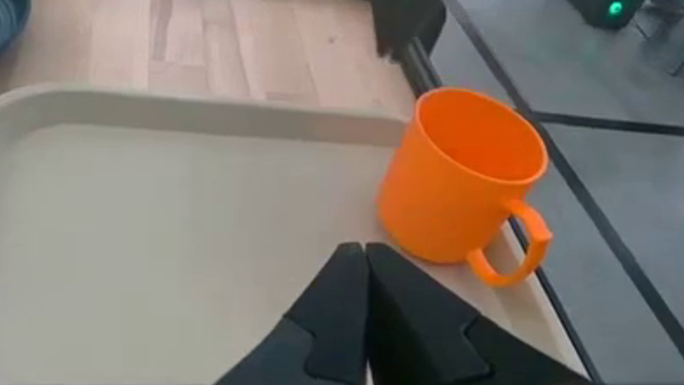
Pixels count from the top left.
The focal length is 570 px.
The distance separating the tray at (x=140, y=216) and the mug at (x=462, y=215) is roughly 0.193 meters.
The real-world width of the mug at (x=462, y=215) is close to 0.088 meters.
